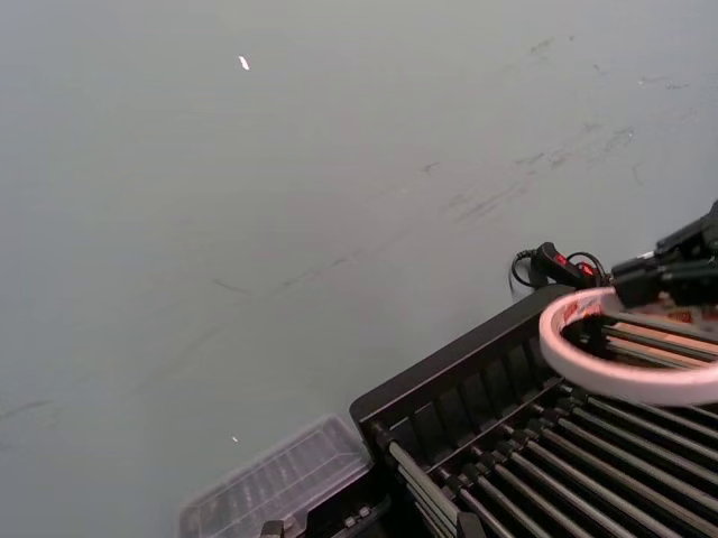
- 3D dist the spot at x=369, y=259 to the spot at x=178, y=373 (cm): 22
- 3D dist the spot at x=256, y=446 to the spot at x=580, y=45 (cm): 56
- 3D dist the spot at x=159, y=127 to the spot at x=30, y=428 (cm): 30
